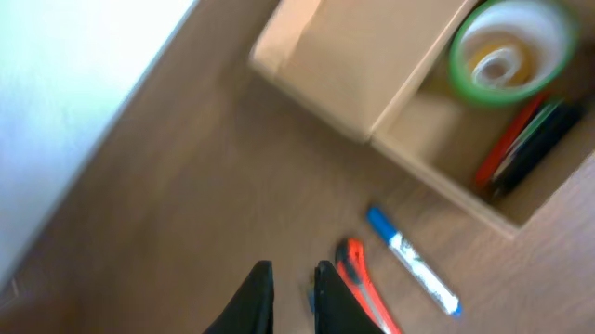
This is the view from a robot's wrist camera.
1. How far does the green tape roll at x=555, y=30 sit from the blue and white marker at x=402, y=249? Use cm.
24.3
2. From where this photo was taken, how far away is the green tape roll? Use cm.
25.2
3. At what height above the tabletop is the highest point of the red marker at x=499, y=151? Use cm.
1.9
